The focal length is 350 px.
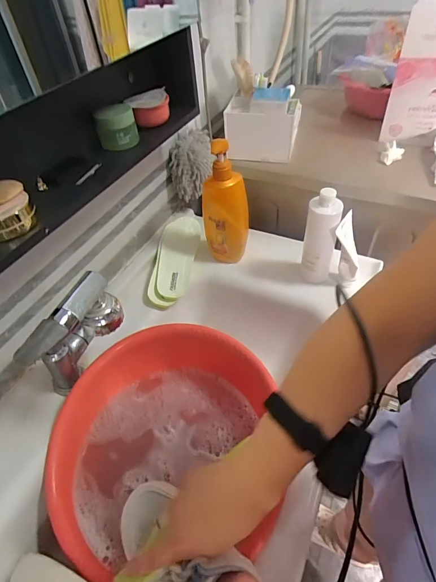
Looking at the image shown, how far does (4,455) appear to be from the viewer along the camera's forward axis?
1.769 feet

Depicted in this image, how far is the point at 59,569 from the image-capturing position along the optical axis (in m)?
0.441

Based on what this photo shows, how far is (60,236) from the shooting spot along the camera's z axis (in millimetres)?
576

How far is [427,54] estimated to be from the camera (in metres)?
0.695

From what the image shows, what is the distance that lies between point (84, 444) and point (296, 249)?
0.594 m

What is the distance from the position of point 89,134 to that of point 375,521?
631 mm

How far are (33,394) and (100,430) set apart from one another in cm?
13.0

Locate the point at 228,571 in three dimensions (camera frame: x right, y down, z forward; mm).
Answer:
(11, 282, 349)

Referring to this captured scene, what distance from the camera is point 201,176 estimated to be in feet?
2.623

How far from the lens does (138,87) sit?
588mm

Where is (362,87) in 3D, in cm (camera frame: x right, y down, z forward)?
(35.5, -50.0, 85.0)

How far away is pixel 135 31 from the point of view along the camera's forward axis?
3.005ft

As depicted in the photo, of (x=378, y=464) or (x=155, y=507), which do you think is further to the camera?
(x=155, y=507)

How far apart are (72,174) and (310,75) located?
1.410 meters

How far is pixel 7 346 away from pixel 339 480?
506 mm

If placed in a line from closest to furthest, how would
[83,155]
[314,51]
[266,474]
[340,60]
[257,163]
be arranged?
[266,474] → [83,155] → [257,163] → [314,51] → [340,60]

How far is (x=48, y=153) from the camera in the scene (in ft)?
1.709

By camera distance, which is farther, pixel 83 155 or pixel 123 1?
pixel 123 1

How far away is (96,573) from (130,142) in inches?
24.31

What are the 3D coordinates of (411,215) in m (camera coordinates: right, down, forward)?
(0.409, -0.160, 0.730)

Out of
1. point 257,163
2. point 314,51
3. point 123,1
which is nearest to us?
point 257,163

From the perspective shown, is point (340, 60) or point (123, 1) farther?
point (123, 1)

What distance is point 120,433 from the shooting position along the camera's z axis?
1.921 feet
